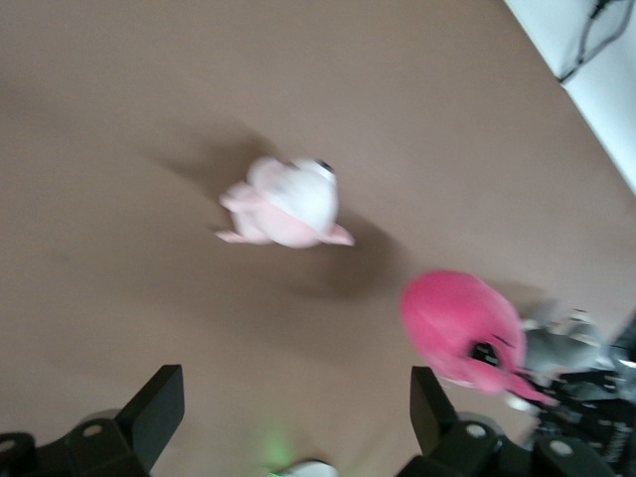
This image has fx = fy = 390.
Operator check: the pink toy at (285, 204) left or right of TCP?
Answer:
left
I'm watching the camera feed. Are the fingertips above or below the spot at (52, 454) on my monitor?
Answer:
above
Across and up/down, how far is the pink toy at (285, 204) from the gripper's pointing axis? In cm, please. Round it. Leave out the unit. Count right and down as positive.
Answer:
[-3, -8]
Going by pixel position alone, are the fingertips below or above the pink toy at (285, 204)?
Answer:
below
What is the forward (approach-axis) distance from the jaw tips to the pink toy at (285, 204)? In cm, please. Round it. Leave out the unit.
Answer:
28
